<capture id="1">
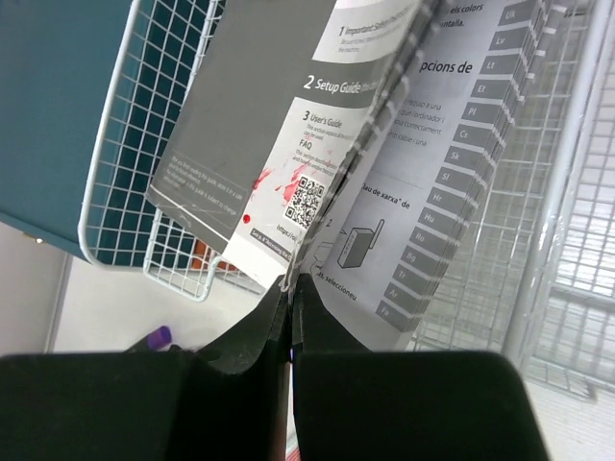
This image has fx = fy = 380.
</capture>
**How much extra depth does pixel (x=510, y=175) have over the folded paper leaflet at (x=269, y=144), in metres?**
0.168

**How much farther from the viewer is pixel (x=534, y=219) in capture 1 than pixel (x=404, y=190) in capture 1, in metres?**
0.153

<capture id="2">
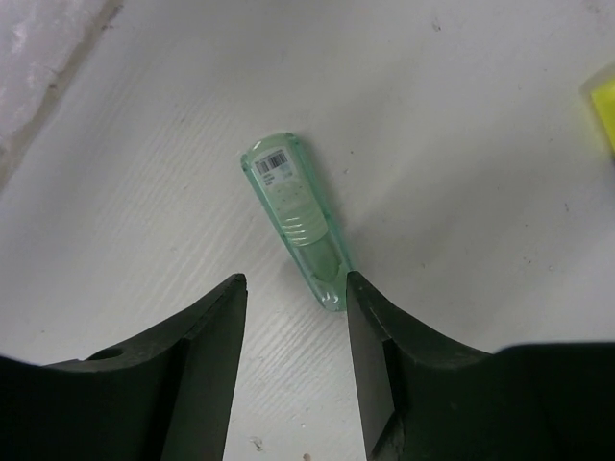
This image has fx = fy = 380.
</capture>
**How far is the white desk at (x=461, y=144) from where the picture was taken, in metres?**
0.166

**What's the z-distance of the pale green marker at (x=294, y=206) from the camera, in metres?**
0.162

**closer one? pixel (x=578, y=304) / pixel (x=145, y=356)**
pixel (x=145, y=356)

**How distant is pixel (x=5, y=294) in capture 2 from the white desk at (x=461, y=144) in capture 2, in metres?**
0.231

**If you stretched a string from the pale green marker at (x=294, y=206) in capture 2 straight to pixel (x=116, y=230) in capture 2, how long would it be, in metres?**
0.088

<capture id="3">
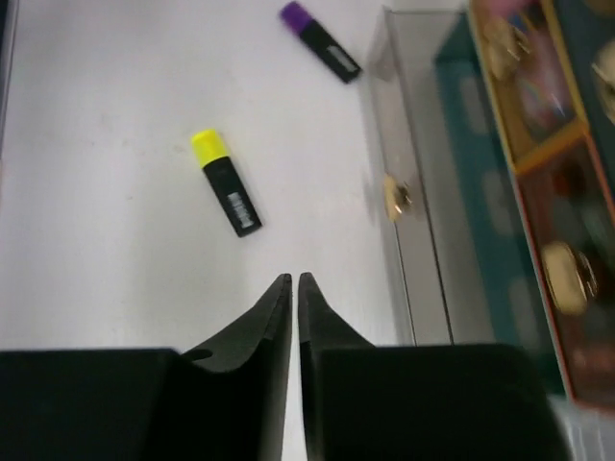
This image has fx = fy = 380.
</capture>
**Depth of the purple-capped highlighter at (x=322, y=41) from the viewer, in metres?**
0.383

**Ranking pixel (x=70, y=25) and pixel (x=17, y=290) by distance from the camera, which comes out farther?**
pixel (x=70, y=25)

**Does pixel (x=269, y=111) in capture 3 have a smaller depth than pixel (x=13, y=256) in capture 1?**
Yes

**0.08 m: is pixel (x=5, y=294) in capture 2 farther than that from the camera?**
Yes

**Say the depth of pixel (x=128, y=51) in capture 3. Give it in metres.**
0.382

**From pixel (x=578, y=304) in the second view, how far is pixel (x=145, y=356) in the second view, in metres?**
0.192

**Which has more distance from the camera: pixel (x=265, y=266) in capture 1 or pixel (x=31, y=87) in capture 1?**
pixel (x=31, y=87) in capture 1

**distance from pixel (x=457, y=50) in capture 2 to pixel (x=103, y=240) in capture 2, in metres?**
0.181

